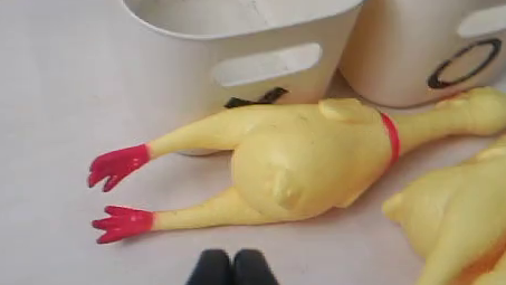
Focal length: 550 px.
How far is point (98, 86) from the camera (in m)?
0.50
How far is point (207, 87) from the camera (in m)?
0.37
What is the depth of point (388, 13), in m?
0.42
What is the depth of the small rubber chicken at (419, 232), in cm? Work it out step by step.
True span ≈ 7.9 cm
Edges: (383, 207), (479, 274)
Span in the image = √((479 - 383)² + (274 - 207)²) = 117 px
Depth = focal length · true span / span in the image = 550 · 7.9 / 117 = 37.1 cm
